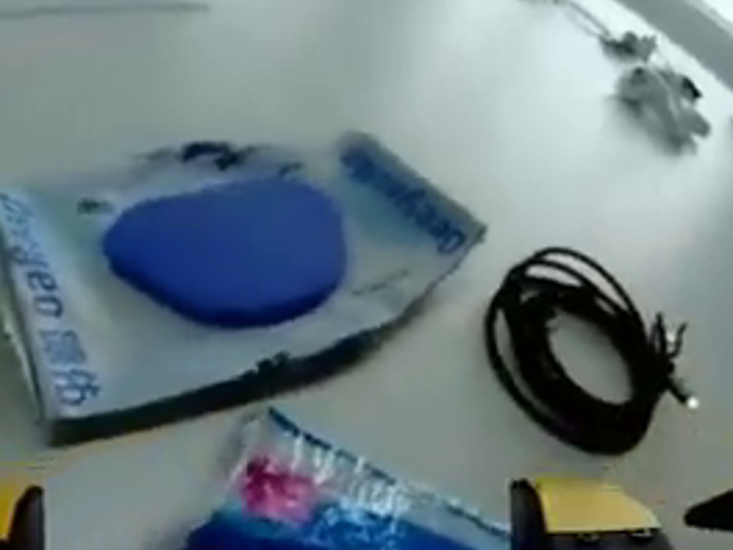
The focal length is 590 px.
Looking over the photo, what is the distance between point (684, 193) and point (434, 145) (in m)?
0.336

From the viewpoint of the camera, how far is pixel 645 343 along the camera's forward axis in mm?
305

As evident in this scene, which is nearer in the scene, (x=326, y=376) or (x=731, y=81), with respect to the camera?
(x=326, y=376)

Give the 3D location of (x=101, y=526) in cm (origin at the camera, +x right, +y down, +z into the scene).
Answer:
(-7.6, 7.7, 15.2)

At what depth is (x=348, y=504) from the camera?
7.45 inches

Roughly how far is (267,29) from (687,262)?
38.9 cm

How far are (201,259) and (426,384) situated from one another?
0.105m

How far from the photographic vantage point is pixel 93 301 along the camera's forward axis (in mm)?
194

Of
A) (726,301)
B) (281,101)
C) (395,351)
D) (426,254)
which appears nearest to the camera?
(395,351)

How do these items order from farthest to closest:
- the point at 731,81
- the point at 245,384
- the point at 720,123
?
the point at 731,81 > the point at 720,123 > the point at 245,384

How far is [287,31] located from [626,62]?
70.8 centimetres

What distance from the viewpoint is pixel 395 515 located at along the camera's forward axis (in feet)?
0.632

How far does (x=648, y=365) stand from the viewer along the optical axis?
0.295 m

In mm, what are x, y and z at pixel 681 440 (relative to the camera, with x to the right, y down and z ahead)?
(178, 91, 285)

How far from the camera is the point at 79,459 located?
0.162 metres

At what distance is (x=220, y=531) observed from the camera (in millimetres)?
141

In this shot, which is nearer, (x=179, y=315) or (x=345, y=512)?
(x=345, y=512)

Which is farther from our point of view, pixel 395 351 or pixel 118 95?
pixel 118 95

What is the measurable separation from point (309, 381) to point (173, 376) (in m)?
0.054

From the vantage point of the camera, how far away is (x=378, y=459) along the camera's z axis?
209 millimetres

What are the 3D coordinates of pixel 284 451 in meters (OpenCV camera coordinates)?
(-0.026, 0.060, 0.194)

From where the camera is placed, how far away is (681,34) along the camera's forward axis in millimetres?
1908

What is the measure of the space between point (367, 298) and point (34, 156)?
168 mm
